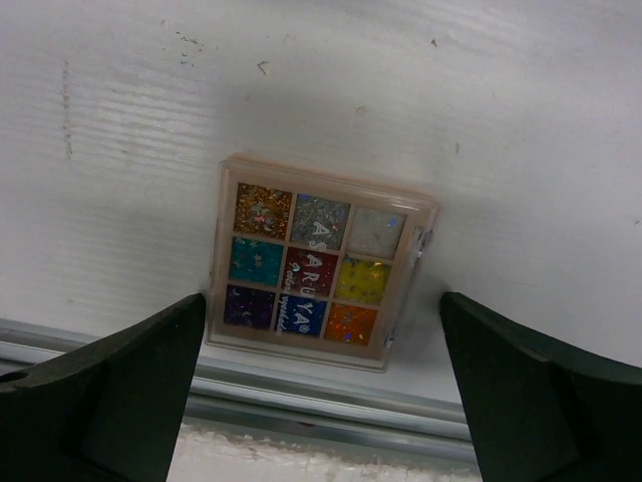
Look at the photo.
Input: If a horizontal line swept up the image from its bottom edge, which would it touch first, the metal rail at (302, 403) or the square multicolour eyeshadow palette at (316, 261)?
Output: the metal rail
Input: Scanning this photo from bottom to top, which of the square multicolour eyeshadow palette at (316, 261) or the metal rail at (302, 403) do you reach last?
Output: the square multicolour eyeshadow palette
